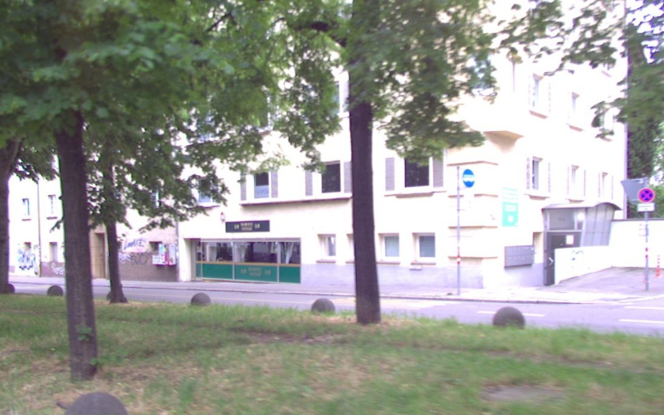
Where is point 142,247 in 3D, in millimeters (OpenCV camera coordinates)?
(-10193, 2119, 32293)

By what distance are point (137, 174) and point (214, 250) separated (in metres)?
19.7

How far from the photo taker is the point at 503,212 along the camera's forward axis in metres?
20.6

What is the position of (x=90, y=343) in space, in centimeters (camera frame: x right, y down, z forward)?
(-324, 177, 797)

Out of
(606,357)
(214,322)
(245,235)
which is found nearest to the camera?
(606,357)

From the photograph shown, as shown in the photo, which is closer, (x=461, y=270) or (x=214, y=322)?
(x=214, y=322)

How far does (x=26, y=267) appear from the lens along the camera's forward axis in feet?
138

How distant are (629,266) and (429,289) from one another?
9324mm

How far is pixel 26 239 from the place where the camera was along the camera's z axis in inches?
1657

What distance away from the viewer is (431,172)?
814 inches

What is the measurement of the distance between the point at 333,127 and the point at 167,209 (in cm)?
328

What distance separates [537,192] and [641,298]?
8138 millimetres

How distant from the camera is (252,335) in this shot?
28.9 ft

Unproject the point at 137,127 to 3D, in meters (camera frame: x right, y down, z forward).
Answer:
(-2.03, -0.80, 6.35)

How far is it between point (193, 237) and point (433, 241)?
13396 millimetres

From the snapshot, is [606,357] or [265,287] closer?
[606,357]

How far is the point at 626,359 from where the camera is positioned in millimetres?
6007

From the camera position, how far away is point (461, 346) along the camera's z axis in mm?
7018

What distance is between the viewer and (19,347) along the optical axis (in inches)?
324

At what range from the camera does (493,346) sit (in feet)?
22.4

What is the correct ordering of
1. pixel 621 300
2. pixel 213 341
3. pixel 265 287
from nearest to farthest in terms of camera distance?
pixel 213 341 → pixel 621 300 → pixel 265 287

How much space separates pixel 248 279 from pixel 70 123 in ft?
71.5

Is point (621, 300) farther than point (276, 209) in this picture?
No
